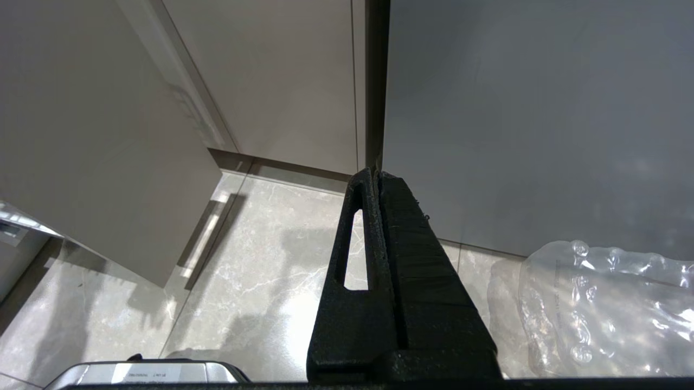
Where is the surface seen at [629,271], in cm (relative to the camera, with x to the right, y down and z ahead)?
(50.8, 13.8, 62.2)

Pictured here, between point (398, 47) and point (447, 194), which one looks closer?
point (398, 47)

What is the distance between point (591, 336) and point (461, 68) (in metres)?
0.549

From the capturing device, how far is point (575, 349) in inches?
24.33

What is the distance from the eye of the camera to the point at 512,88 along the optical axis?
16.24 inches

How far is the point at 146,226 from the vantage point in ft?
2.043

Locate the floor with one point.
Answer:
[260, 271]

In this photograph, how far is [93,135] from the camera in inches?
19.31

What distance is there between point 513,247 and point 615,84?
16.69 inches

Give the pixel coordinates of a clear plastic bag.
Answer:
(597, 309)

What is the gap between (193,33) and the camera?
565 mm

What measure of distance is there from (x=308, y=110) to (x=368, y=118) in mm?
113

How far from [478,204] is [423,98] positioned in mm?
259

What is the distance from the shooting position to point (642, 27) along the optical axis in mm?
322

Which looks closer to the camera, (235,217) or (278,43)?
(278,43)

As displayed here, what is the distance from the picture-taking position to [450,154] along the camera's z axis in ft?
1.772

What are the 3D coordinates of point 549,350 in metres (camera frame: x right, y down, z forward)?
(0.373, 0.288, 0.640)

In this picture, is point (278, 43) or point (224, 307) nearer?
point (278, 43)

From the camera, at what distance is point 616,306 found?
62.7 centimetres
